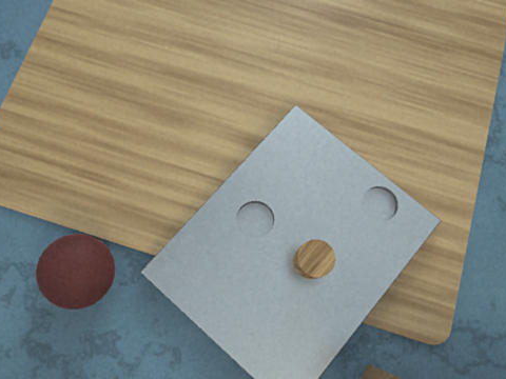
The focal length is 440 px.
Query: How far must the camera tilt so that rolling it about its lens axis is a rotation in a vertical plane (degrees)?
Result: 75 degrees
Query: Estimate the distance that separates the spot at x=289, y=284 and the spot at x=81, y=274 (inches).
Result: 4 inches
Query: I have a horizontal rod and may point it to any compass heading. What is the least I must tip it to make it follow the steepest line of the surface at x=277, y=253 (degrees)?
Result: 0 degrees
